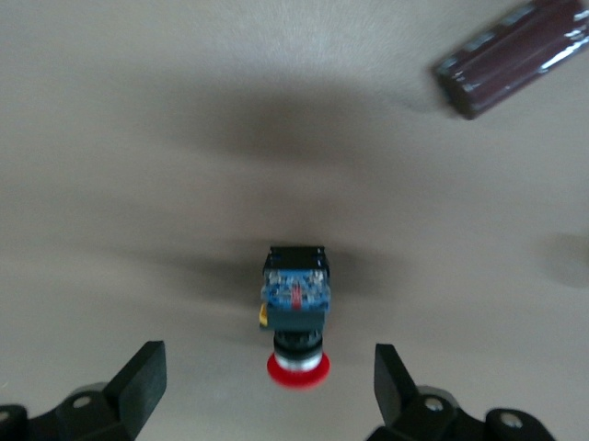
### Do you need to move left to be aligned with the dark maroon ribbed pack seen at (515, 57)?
No

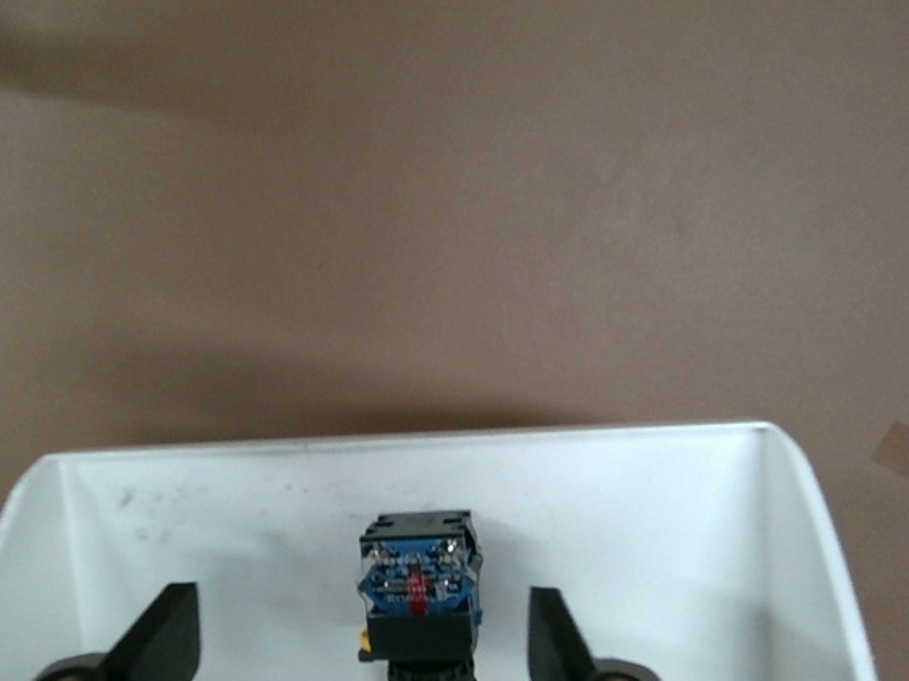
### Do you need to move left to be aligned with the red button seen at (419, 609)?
No

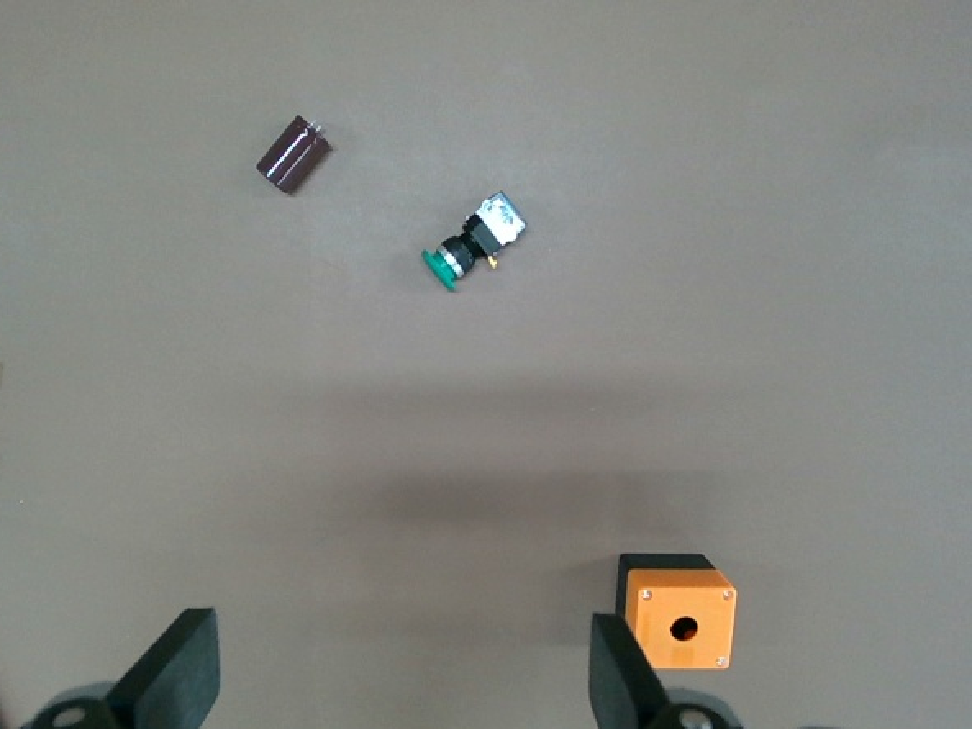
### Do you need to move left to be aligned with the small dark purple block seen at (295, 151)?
Yes

